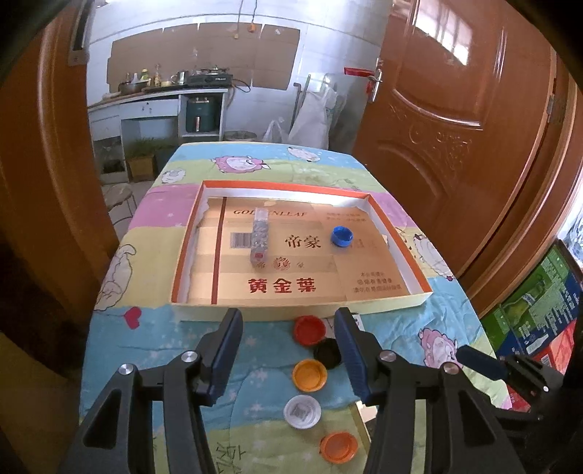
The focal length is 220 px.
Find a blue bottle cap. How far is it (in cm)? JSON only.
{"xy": [341, 236], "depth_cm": 31.7}
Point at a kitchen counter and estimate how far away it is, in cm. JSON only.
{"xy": [157, 106], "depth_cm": 109.9}
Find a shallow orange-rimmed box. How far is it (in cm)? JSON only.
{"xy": [415, 277], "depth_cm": 27.3}
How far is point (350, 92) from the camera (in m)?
1.448
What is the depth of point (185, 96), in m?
1.171
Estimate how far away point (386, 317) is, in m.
0.239
